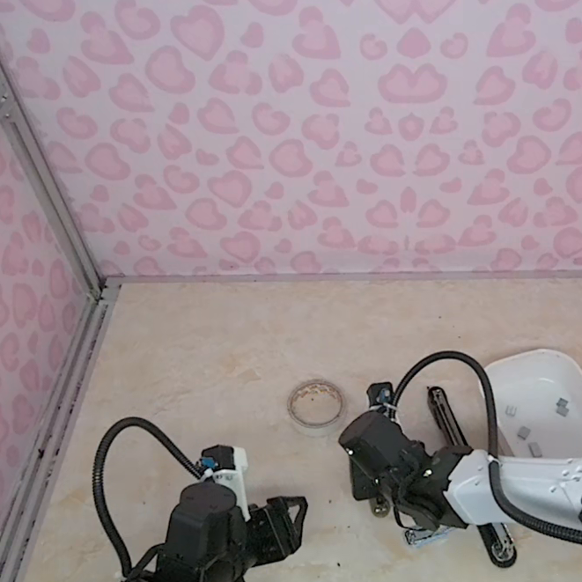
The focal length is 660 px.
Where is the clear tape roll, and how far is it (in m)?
(314, 402), 1.056 m
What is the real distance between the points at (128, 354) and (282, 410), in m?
0.30
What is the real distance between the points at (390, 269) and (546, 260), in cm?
29.6
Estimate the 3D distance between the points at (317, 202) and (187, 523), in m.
0.66
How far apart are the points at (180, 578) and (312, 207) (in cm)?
69.0
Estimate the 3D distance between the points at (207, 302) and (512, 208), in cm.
57.8
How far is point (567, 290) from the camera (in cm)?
122.0
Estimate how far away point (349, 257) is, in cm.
123.3
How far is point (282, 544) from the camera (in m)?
0.75
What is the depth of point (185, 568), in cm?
64.5
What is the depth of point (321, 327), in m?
1.16
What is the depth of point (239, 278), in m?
1.26
